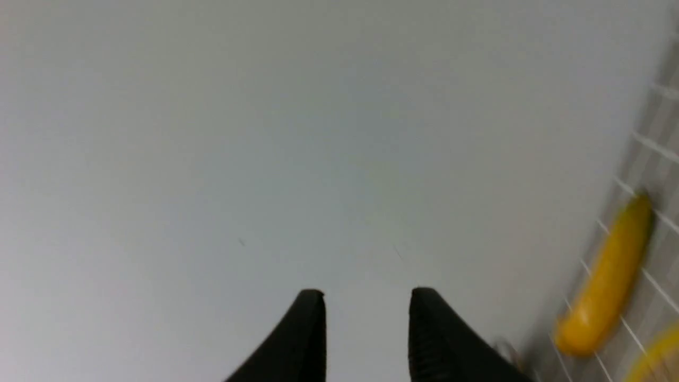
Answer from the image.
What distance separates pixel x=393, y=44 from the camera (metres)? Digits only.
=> 0.509
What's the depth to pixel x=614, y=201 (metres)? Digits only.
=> 0.553
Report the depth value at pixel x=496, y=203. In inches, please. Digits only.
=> 22.3
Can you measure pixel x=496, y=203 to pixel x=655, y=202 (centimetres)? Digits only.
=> 15.7
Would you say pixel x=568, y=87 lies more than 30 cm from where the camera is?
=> Yes
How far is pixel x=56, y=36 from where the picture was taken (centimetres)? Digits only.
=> 50.2
